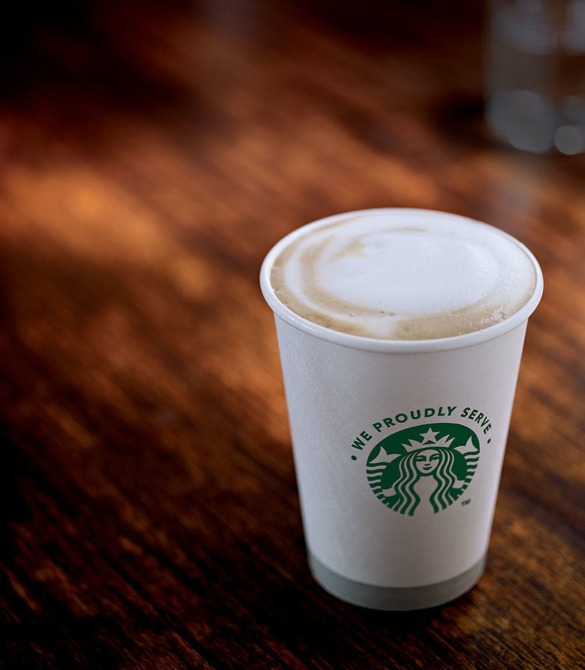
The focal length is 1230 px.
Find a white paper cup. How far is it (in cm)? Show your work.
Pixel: (383, 484)
Edge pixels: (381, 210), (405, 607)
Apparent size = sqrt((405 - 381)**2 + (607 - 210)**2) = 398 px
Physical size ~ 13.2 cm
Distance from the camera = focal length * physical size / apparent size = 1230 * 13.2 / 398 = 40.8 cm
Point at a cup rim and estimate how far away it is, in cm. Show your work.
Pixel: (396, 344)
Edge pixels: (262, 287), (535, 307)
Apparent size = sqrt((535 - 262)**2 + (307 - 287)**2) = 274 px
Physical size ~ 8.5 cm
Distance from the camera = focal length * physical size / apparent size = 1230 * 8.5 / 274 = 38.2 cm
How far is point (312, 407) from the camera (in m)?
0.41
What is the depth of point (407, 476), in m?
0.41
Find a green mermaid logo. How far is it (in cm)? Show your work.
Pixel: (424, 466)
Edge pixels: (370, 486), (478, 446)
Apparent size = sqrt((478 - 370)**2 + (486 - 446)**2) = 115 px
Physical size ~ 3.8 cm
Distance from the camera = focal length * physical size / apparent size = 1230 * 3.8 / 115 = 40.6 cm
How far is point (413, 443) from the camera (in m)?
0.40
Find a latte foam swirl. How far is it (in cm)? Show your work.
Pixel: (403, 274)
Edge pixels: (270, 274), (535, 276)
Apparent size = sqrt((535 - 270)**2 + (276 - 274)**2) = 265 px
Physical size ~ 8.6 cm
Distance from the camera = focal length * physical size / apparent size = 1230 * 8.6 / 265 = 39.9 cm
